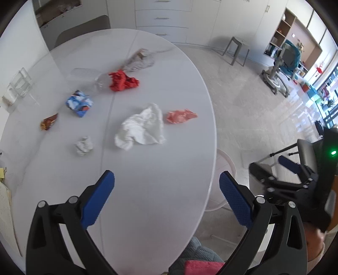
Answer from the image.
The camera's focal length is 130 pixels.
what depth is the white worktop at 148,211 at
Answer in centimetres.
20.4 centimetres
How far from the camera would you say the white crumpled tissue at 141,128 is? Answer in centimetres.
26.2 centimetres
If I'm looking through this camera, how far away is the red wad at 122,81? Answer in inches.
10.6 inches
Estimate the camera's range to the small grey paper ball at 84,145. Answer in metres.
0.221 metres
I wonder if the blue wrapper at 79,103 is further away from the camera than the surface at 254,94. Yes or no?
No
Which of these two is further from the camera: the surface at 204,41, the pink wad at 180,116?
The surface at 204,41
